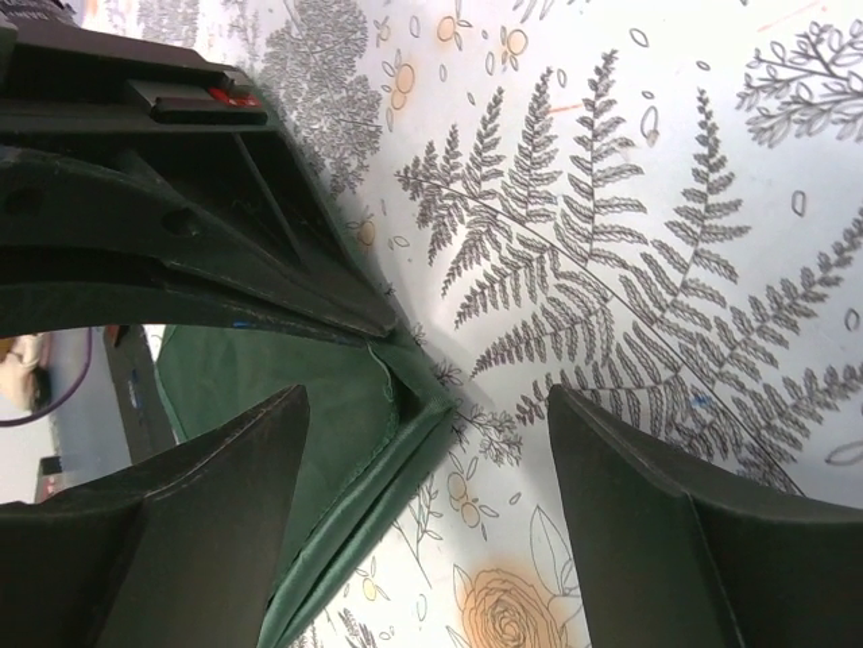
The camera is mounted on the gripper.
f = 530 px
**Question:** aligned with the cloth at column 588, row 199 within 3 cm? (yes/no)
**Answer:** No

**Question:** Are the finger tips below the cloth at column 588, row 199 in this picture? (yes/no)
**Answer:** Yes.

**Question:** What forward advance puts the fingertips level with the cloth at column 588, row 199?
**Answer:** I'd say 3.9 cm.

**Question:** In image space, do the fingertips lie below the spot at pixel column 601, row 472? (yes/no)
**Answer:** No.

